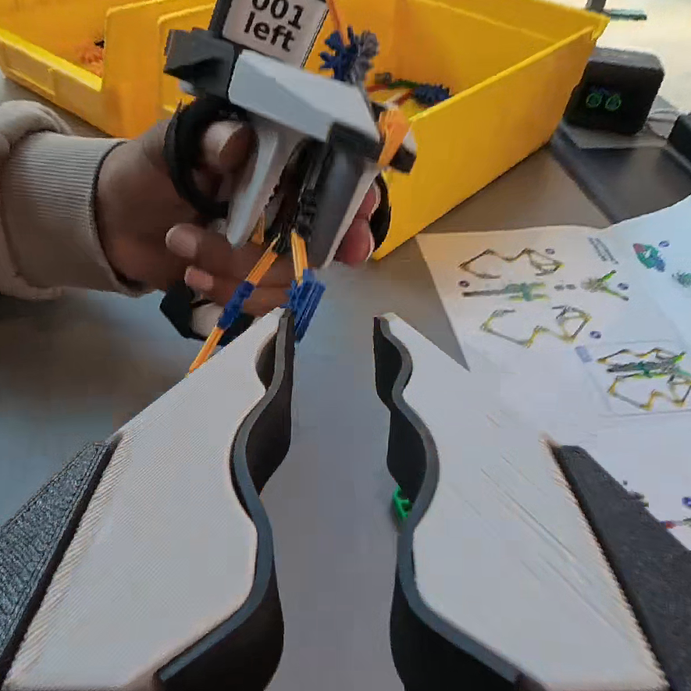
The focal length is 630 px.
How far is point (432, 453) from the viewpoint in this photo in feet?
0.31

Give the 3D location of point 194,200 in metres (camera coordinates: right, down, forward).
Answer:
(-0.055, -0.051, 0.231)

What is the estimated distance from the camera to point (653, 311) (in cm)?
40.7

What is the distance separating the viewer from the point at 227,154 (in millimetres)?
210

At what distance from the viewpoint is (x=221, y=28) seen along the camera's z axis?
0.941 ft

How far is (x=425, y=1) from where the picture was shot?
60.5cm

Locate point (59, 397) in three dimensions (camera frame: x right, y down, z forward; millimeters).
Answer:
(-148, 29, 323)

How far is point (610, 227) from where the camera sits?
486mm

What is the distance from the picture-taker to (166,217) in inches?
10.89

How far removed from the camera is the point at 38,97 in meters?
0.57

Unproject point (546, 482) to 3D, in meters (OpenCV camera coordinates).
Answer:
(0.029, 0.020, 0.088)

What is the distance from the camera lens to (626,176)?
0.55m
